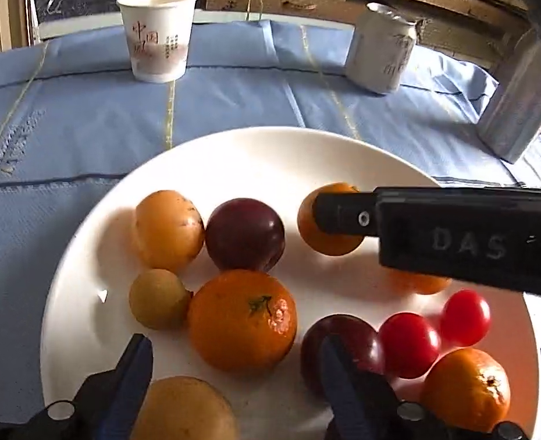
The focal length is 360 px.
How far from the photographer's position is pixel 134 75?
31.6 centimetres

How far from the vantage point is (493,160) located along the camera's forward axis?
13.23 inches

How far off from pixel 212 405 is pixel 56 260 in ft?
0.421

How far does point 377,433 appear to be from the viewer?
2.73 inches

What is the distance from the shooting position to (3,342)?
14.0 centimetres

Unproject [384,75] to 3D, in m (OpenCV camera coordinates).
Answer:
(0.121, -0.152, 0.342)

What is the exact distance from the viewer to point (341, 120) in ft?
1.024

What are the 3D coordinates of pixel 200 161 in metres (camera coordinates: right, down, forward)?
(-0.039, -0.034, 0.201)

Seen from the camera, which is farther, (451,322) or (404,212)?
(451,322)

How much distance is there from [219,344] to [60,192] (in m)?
0.159

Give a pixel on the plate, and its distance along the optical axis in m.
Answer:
[241,161], 0.214 m

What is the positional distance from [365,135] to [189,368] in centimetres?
24.3

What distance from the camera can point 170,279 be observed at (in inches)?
5.85

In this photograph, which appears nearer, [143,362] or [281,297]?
[143,362]

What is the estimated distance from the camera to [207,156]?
203 millimetres

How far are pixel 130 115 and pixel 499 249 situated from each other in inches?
10.95

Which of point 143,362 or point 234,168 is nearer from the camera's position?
point 143,362

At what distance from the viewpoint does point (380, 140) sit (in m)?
0.304
